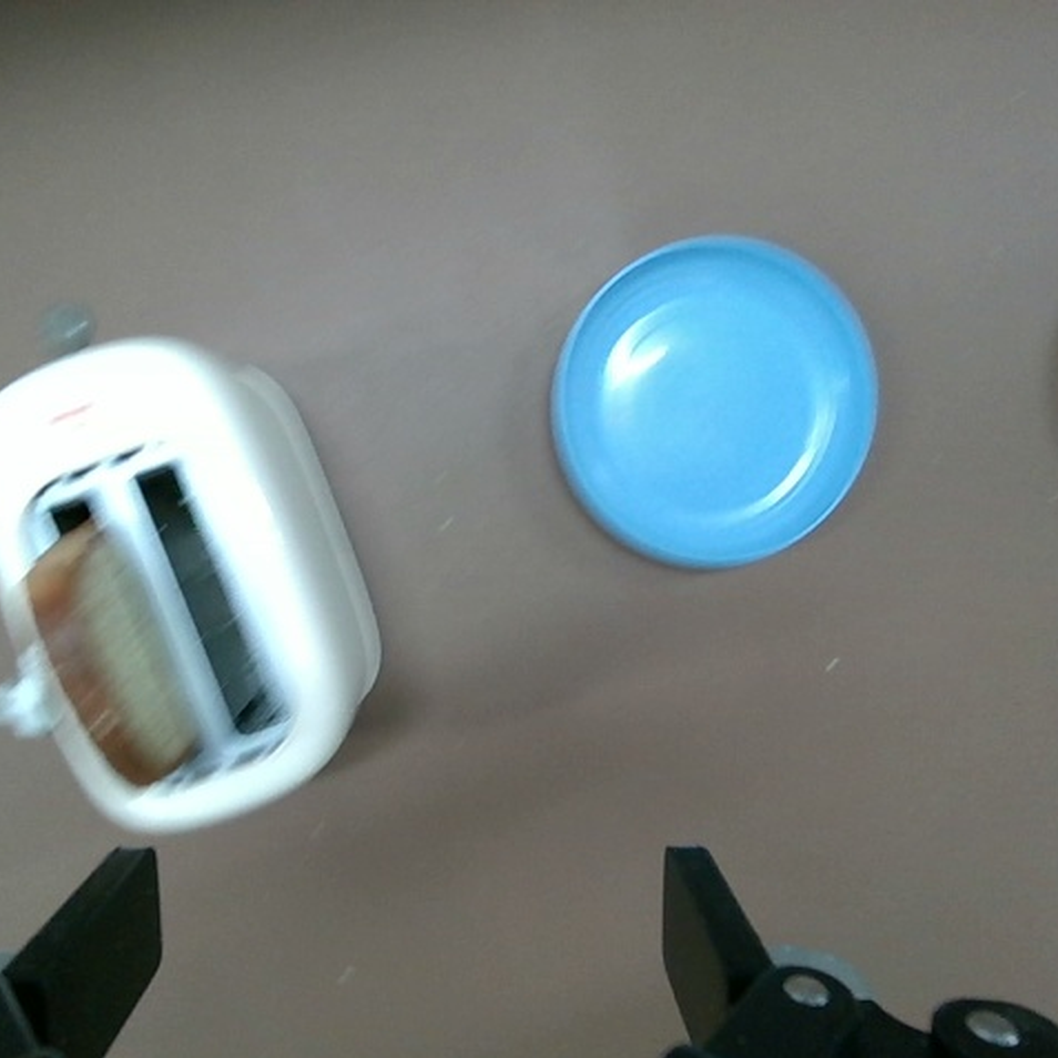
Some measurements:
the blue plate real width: 202 millimeters.
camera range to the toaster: 395 millimeters.
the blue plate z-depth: 539 millimeters.
